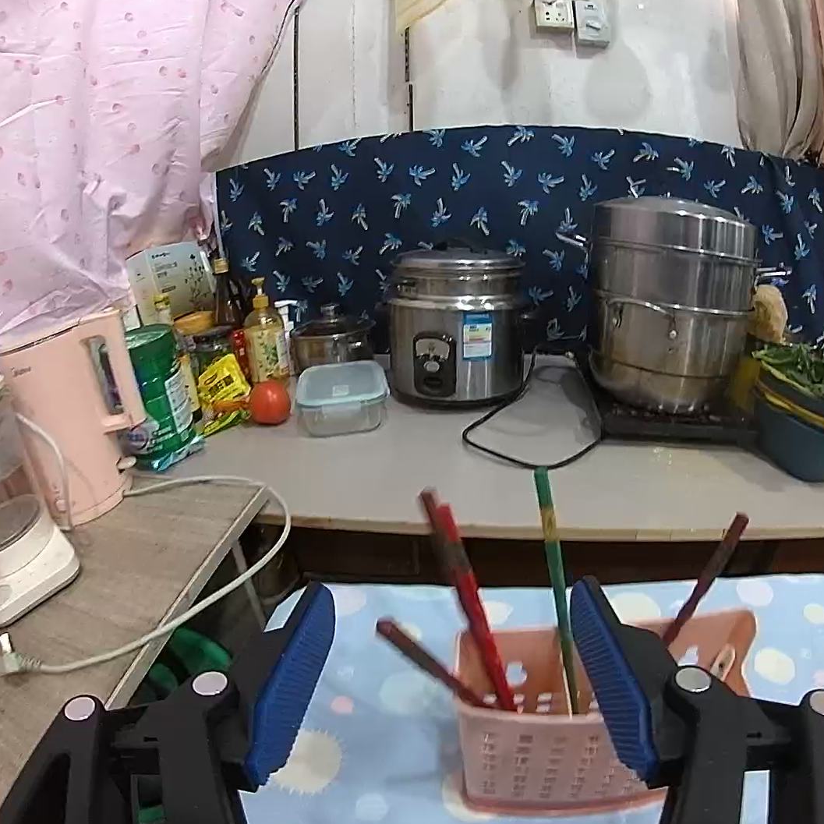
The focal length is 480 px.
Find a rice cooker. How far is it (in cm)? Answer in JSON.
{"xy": [457, 337], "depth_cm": 74.8}
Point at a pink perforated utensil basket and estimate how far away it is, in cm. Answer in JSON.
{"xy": [550, 758], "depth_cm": 23.3}
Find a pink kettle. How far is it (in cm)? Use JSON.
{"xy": [74, 415], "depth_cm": 45.2}
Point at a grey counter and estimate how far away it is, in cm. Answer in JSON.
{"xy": [605, 493], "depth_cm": 59.4}
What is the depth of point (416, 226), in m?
0.943
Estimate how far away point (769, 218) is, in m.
0.788
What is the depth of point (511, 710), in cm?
26.9
